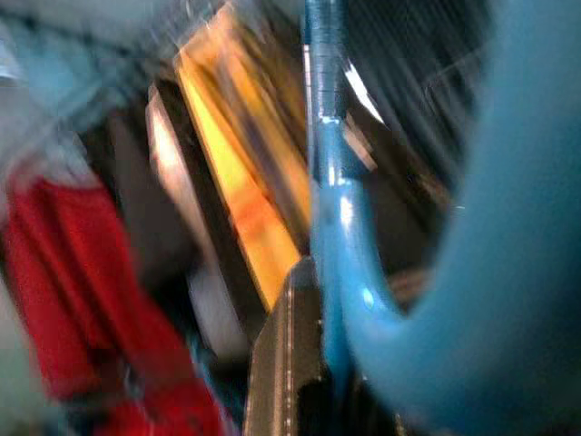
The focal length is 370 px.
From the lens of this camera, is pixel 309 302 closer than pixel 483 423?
No

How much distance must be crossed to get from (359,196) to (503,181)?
1.15 inches

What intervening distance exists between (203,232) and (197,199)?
37mm

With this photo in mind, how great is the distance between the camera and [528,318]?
4.1cm

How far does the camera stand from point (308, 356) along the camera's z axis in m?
0.064

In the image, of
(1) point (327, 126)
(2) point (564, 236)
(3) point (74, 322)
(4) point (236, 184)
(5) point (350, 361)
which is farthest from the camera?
(3) point (74, 322)

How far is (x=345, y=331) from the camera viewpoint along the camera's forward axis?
2.34 inches

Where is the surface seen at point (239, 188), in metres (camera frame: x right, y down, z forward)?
(-0.045, -0.021, 0.365)

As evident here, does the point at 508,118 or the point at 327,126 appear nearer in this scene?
the point at 508,118

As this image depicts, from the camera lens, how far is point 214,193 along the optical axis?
15.27 inches

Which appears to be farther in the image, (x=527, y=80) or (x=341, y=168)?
(x=341, y=168)

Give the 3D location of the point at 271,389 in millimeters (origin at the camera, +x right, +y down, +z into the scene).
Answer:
(-2, 31, 62)

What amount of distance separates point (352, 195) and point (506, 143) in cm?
3.0

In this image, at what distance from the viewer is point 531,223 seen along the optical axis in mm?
40

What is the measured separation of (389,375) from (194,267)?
37.1 cm

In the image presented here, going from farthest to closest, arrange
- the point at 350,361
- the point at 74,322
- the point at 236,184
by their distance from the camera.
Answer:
the point at 74,322, the point at 236,184, the point at 350,361

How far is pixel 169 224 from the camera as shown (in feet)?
1.281

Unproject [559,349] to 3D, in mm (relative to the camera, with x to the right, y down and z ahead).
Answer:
(32, 16, 42)

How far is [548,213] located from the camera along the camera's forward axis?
3.9 centimetres

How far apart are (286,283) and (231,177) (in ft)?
0.970

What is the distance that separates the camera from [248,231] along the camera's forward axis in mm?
363

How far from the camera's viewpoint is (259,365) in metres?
0.068
